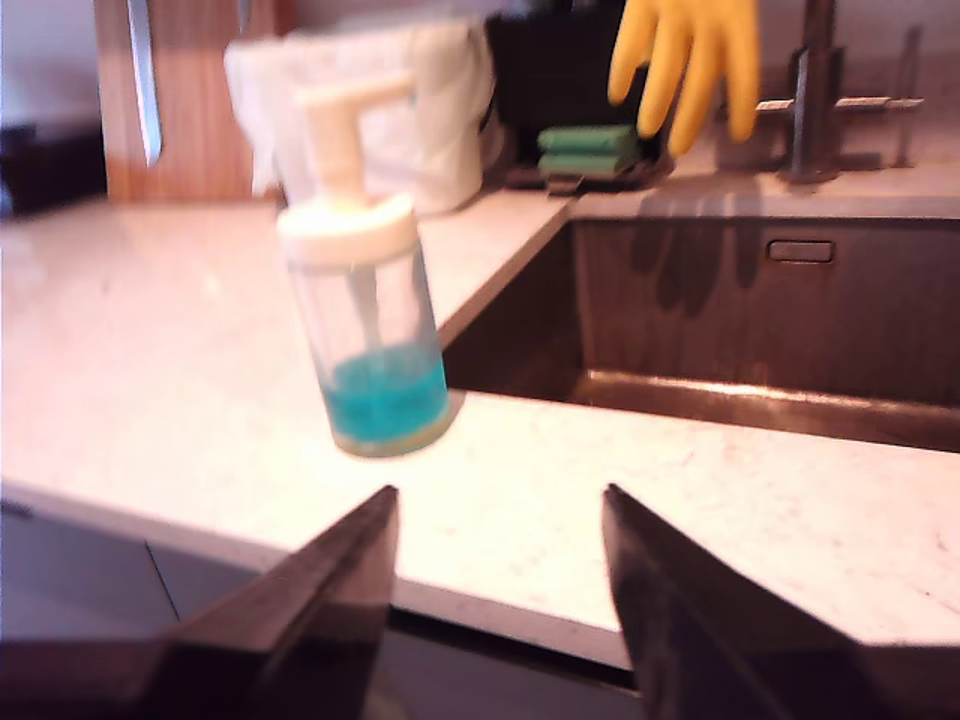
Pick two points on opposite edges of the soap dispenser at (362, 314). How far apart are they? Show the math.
Actual size ≈ 16.1 cm
Edge pixels: (337, 86), (378, 455)
Size in the image = √((378 - 337)² + (455 - 86)²) = 371 px
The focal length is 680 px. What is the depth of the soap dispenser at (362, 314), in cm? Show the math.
Distance = focal length × actual size / size in the image = 680 × 16.1 / 371 = 29.5 cm
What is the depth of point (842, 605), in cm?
22.5
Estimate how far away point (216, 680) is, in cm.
6.3
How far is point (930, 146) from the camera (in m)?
0.667
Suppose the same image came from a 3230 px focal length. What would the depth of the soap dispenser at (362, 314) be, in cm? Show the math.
Distance = focal length × actual size / size in the image = 3230 × 16.1 / 371 = 140.2 cm
